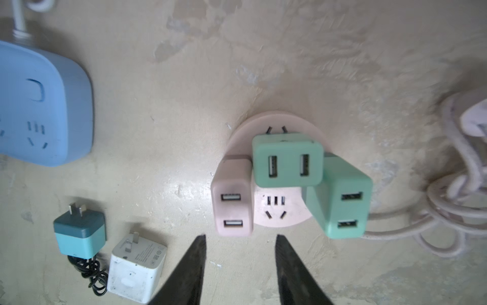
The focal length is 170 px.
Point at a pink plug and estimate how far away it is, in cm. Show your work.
Pixel: (231, 196)
Endpoints: (212, 197), (253, 195)
Apparent span = √((253 − 212)² + (197 − 195)²) = 41 px
Real span ≈ 2.6 cm
Depth = focal length × real span ÷ apparent span = 170 × 2.6 ÷ 41 = 10.8 cm
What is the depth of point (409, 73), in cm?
14.8
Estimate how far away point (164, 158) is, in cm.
18.7
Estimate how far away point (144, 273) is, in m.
0.193
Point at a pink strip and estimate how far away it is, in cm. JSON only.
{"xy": [283, 211], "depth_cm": 16.0}
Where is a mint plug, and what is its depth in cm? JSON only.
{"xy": [287, 160], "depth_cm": 9.8}
